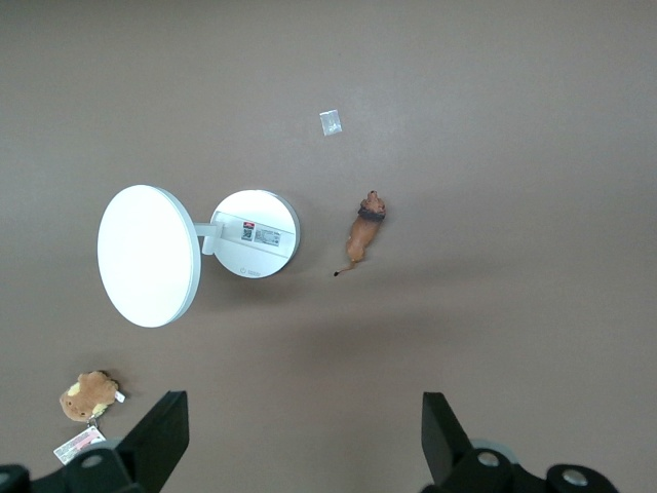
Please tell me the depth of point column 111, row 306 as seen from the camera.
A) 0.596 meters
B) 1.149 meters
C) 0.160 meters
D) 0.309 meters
A
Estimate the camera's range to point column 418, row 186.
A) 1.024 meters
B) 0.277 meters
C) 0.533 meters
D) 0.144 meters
C
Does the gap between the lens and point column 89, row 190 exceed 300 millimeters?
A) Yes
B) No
A
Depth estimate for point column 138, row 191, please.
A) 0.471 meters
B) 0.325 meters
B
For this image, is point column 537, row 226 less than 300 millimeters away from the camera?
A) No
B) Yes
A
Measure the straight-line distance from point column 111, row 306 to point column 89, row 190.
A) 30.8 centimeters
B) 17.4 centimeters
B
